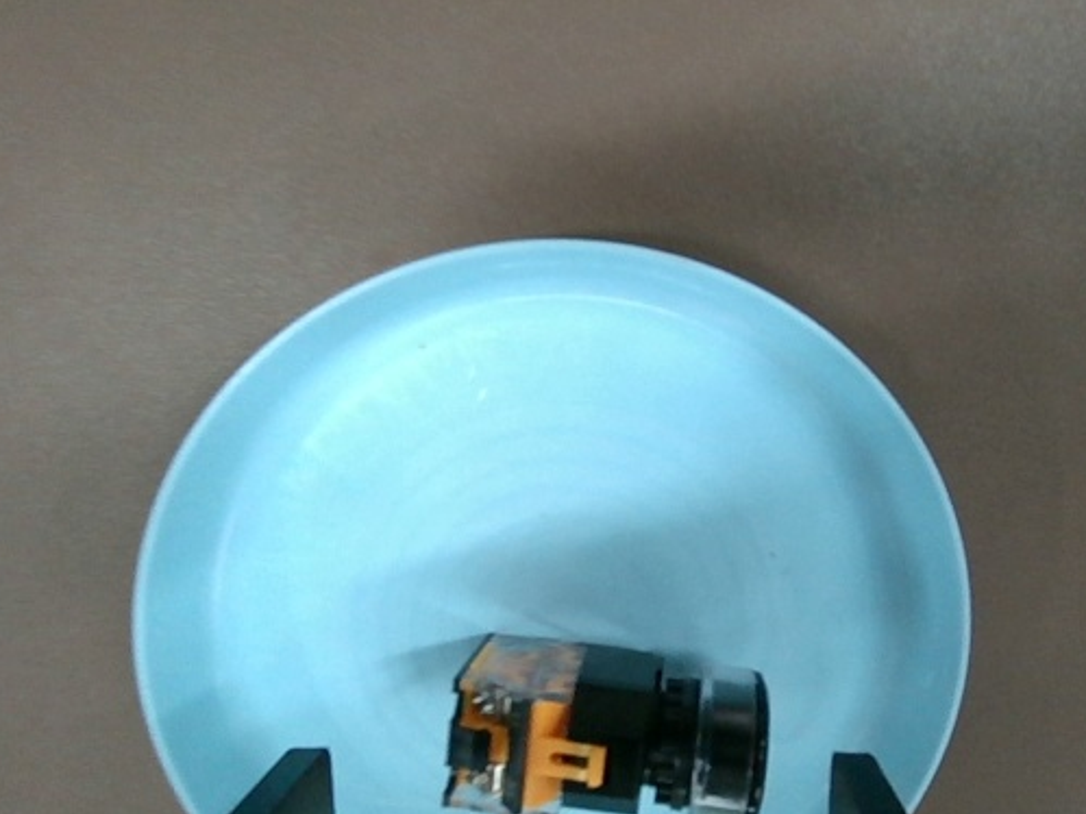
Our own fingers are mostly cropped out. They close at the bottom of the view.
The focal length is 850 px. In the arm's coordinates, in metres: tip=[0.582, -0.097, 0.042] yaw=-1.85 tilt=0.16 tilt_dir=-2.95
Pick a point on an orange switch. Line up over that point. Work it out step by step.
Orange switch: at (606, 732)
Going straight down, the gripper lands at: (580, 777)
Error right in the image ~ 0.005 m
Error up in the image ~ 0.010 m
Image right, in the arm's axes = (cos(yaw), sin(yaw)) = (cos(-1.85), sin(-1.85)) = (-0.276, -0.961)
Image up, in the arm's axes = (-sin(yaw), cos(yaw)) = (0.961, -0.276)
Move = error right * image right + error up * image up = 0.005 * (-0.276, -0.961) + 0.010 * (0.961, -0.276) = (0.008, -0.008) m
Goal = tip + move = (0.582, -0.097) + (0.008, -0.008) = (0.590, -0.105) m
Length of the move = sqrt(0.008**2 + (-0.008)**2) = 0.011 m
Lined up already (within 0.02 m)? 0.011 < 0.02, so yes
